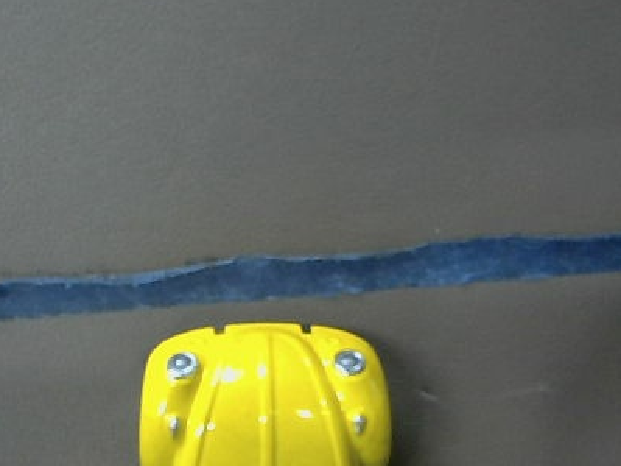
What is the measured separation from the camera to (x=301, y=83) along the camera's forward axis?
14.6cm

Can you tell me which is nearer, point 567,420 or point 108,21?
point 108,21

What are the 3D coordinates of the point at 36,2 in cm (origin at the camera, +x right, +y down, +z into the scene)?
(-5.4, -4.5, 13.7)

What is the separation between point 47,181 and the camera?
0.470 feet

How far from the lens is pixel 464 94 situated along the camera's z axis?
0.150m

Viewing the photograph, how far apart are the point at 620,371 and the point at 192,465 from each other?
0.095 m

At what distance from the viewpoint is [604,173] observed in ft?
0.513

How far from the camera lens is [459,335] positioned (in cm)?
15.9

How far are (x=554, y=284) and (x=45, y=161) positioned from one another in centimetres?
11.0

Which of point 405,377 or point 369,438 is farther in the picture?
point 405,377

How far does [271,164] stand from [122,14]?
4.2cm

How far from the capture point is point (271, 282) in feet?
0.499

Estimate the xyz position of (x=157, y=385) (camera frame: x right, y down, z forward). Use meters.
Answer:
(-0.028, 0.028, 0.134)

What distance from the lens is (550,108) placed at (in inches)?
6.02

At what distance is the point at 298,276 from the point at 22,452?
0.069m

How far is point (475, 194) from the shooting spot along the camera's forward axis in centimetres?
15.4

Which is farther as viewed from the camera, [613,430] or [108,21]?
[613,430]

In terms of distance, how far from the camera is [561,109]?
15.3 cm

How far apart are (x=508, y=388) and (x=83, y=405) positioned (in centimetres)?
9.1

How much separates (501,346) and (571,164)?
0.041 metres

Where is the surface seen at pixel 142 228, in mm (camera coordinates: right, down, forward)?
(-34, -1, 147)
